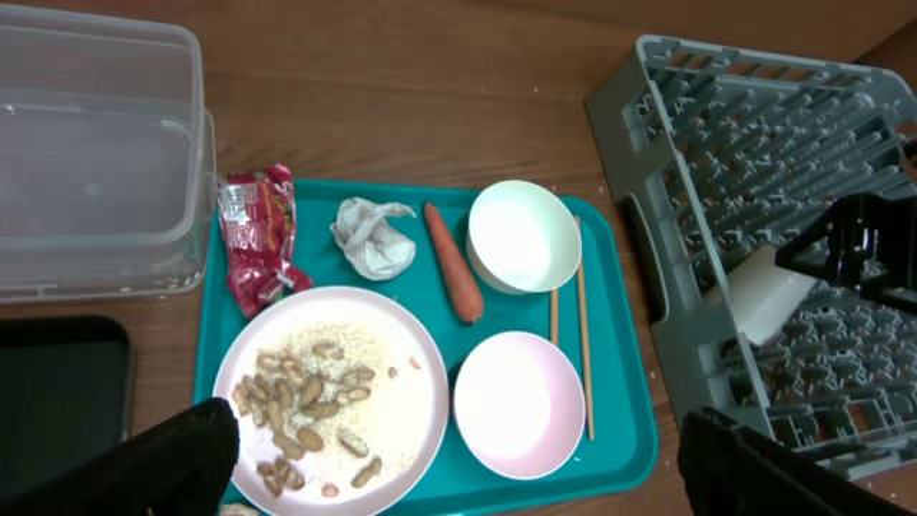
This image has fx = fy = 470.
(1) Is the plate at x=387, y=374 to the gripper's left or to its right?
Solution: Left.
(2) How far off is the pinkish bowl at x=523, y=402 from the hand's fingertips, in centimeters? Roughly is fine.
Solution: 35 cm.
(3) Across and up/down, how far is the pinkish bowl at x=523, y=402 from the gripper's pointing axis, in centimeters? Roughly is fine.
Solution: 6 cm right and 24 cm down.
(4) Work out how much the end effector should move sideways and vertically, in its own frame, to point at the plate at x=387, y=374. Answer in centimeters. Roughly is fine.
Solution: 6 cm left and 20 cm down.
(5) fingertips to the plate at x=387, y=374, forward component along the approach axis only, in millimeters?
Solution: 251 mm.
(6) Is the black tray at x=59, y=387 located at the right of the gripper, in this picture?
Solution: No.
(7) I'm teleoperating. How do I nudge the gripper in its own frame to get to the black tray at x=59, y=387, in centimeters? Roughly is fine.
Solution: 30 cm left, 16 cm down and 19 cm forward.
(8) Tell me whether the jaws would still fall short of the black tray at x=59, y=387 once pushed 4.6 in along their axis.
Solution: Yes.
